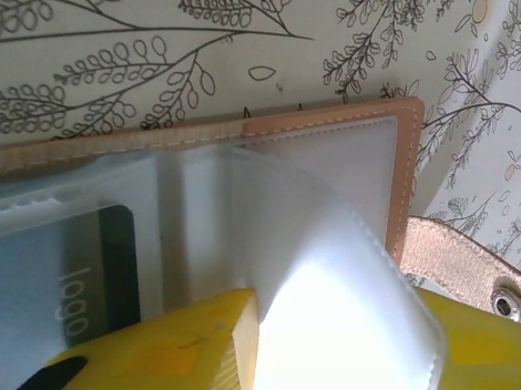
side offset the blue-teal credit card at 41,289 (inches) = left by 1.7
